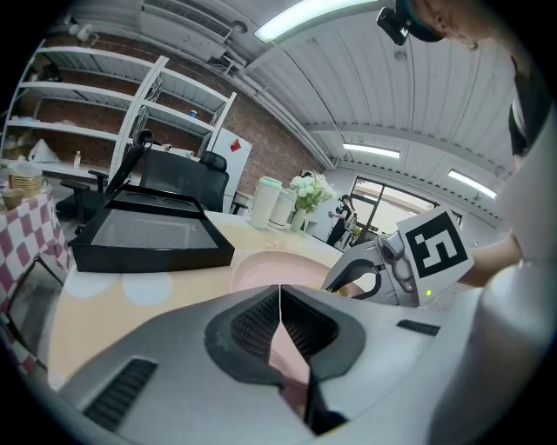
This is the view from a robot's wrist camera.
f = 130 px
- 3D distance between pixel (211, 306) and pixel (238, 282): 9.3 centimeters
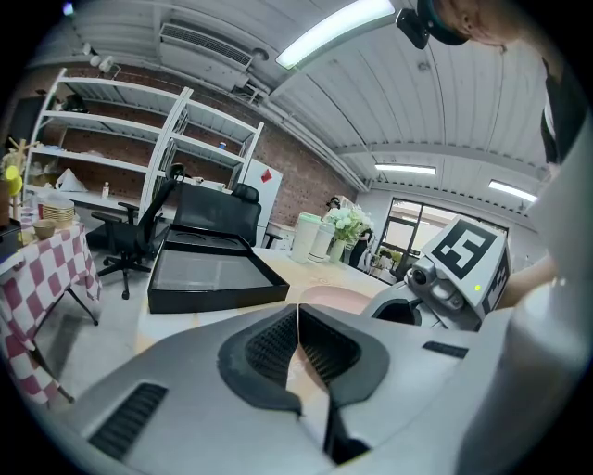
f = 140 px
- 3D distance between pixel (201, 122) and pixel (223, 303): 237.3 centimeters
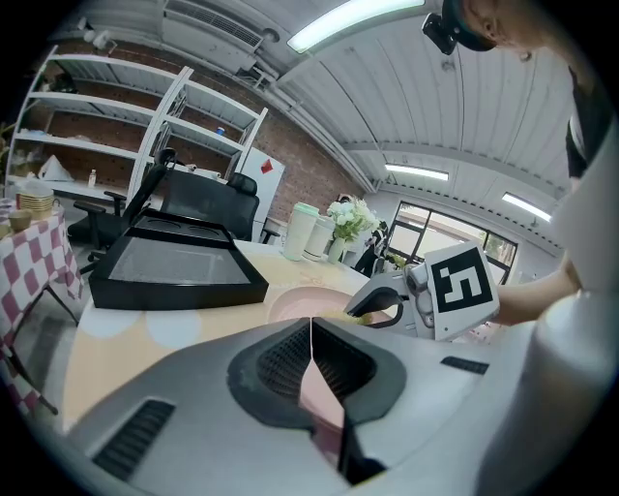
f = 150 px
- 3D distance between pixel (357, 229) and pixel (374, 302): 42.7 centimeters
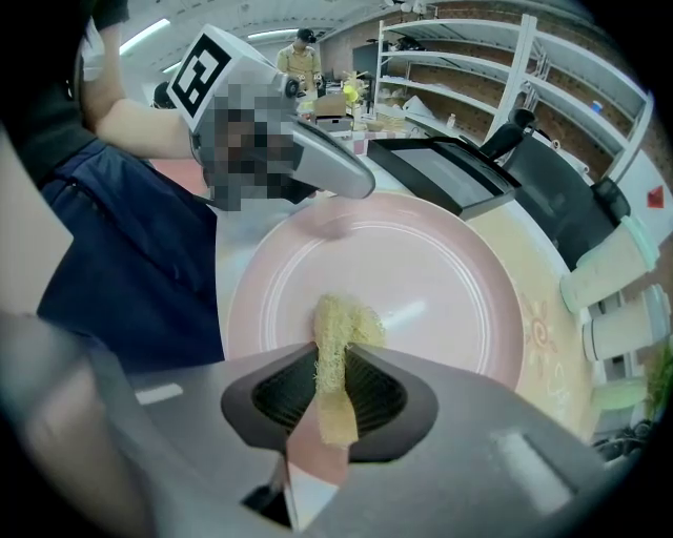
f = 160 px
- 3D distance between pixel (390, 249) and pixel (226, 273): 18.0 centimeters
